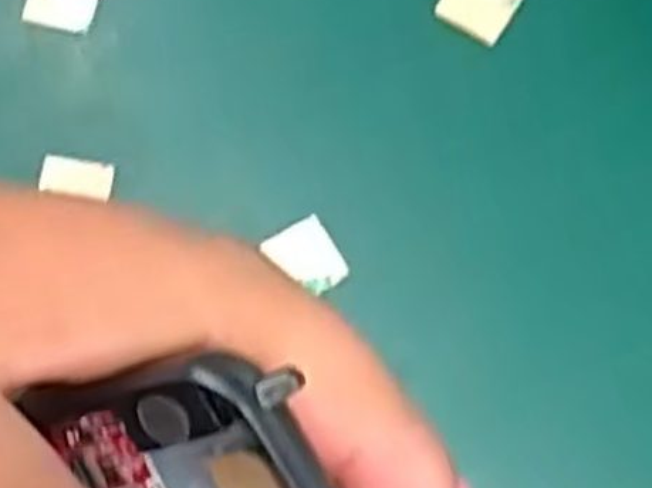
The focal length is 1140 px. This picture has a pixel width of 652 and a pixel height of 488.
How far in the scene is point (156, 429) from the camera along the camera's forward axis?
14.1 centimetres

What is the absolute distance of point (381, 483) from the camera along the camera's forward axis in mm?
143

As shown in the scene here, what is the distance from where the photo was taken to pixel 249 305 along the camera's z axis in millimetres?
140

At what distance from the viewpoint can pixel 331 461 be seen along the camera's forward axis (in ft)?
0.464

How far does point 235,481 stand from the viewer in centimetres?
14.9

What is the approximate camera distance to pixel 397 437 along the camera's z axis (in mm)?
144

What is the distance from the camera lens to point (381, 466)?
14.3cm

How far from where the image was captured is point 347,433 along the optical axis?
14.2 cm

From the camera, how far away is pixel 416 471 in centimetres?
14.3
